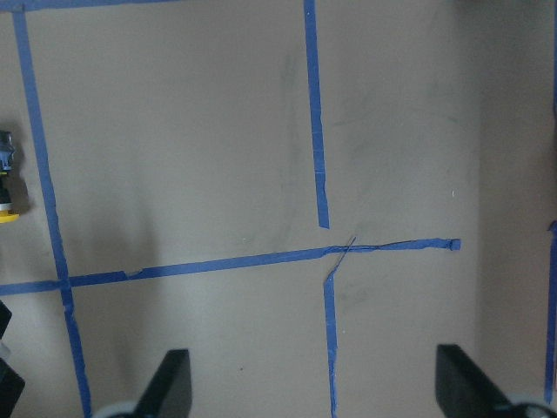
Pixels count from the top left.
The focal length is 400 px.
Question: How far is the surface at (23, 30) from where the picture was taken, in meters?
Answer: 0.330 m

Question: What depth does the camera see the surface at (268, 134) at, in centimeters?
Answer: 36.3 cm

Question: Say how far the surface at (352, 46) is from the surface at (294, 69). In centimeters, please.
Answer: 5.6 cm

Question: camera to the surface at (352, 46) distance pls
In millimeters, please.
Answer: 357 mm

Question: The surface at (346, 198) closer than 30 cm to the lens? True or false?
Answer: false

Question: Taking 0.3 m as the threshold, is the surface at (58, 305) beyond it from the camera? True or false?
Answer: true

